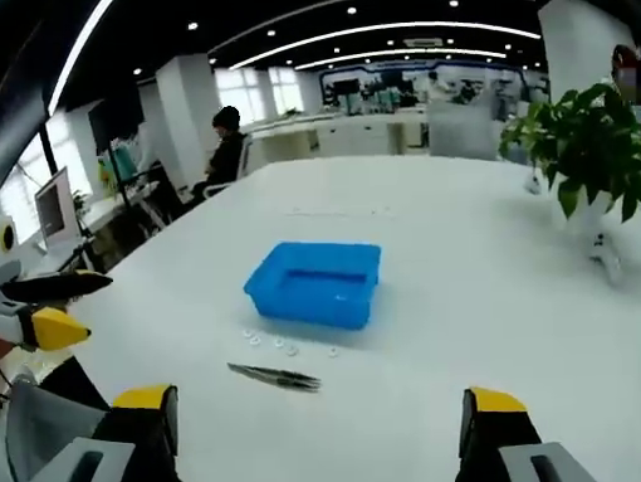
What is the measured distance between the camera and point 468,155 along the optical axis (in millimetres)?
1377

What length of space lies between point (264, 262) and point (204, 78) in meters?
4.092

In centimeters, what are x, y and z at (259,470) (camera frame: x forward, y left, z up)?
(17.1, 5.6, -20.7)

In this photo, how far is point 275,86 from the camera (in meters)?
4.966

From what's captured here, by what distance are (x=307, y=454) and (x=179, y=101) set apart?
4.253 metres

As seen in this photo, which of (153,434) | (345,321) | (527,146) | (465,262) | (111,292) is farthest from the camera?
(111,292)

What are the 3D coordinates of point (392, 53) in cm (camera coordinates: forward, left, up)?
(420.5, -143.1, 376.7)

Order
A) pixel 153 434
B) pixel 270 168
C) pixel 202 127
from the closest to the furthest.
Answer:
1. pixel 153 434
2. pixel 270 168
3. pixel 202 127

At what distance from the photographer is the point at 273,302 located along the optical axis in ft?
1.113

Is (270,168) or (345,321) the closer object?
(345,321)

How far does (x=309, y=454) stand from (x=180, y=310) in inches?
12.31

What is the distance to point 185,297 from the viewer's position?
1.360 feet

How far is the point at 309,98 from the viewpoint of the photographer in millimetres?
5277

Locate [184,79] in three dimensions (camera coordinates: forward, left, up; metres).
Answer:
(2.892, 1.895, 2.315)

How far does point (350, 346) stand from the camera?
0.951ft

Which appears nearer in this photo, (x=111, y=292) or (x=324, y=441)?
(x=324, y=441)

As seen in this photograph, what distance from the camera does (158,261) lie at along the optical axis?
55.4 cm

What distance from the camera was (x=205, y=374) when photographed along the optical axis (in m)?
0.275

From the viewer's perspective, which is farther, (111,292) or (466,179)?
(466,179)

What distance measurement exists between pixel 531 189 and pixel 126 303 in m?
1.059

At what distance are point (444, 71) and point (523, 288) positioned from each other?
5051 mm

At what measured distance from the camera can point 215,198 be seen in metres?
0.874

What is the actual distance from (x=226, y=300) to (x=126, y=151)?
1.616 meters
